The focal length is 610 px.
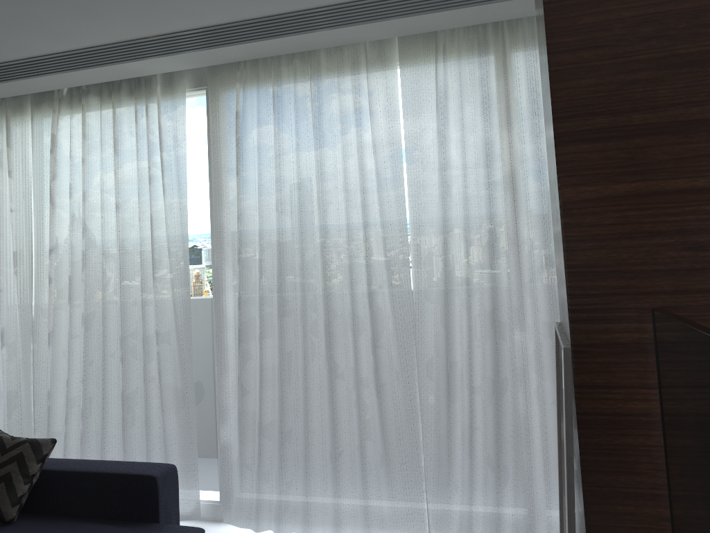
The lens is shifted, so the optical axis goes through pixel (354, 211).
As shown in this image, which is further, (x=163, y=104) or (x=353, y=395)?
(x=163, y=104)

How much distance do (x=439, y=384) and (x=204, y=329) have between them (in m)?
1.42

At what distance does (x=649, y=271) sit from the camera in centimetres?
127

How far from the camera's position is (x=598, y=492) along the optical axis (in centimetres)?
127

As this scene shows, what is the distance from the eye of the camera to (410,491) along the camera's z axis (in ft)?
9.99

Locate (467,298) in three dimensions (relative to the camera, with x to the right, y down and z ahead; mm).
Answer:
(554, 428, 3014)

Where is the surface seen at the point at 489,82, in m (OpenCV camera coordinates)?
(0.67, -0.64, 3.03)

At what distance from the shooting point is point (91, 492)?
2852mm

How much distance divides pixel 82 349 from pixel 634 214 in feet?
10.9

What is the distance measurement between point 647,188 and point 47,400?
372cm

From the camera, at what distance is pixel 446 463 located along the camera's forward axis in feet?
9.77

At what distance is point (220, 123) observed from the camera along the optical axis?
3463 millimetres

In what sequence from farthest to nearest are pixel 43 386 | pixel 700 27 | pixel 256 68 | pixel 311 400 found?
pixel 43 386 → pixel 256 68 → pixel 311 400 → pixel 700 27

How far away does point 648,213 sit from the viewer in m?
1.28

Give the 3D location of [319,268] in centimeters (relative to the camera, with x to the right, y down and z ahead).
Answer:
(-19, 31, 329)

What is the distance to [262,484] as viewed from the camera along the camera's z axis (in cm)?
325

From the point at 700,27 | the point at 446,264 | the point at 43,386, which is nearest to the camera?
the point at 700,27

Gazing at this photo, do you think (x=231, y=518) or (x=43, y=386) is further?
(x=43, y=386)

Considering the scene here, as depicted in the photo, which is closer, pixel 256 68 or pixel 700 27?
pixel 700 27

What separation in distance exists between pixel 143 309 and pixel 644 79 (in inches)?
120

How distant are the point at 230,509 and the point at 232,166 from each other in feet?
6.13

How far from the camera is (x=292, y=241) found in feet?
10.9

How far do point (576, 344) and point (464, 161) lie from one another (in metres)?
1.84
